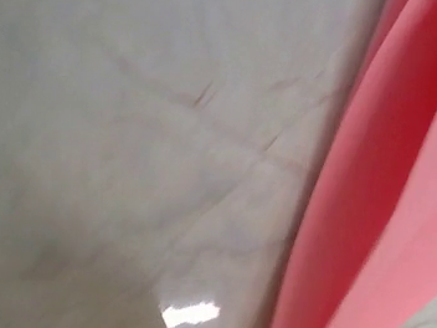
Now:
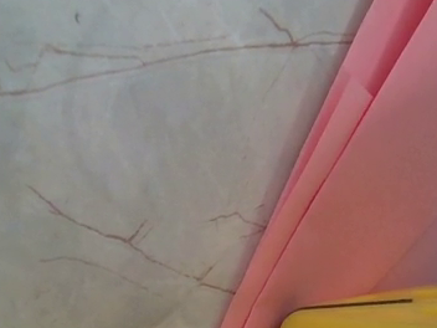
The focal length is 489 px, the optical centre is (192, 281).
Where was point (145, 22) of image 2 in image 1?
out of view
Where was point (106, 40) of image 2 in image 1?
out of view
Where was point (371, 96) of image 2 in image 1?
out of view
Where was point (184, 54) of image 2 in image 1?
out of view
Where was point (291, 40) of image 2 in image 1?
out of view
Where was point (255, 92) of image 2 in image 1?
out of view
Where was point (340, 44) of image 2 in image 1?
out of view
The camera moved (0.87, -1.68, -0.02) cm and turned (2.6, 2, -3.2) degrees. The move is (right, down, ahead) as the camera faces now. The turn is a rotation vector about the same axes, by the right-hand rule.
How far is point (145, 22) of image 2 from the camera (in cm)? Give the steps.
In image 1: out of view, so can't triangulate
Depth: about 6.3 cm
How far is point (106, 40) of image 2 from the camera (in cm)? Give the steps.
In image 1: out of view, so can't triangulate
Depth: about 6.2 cm
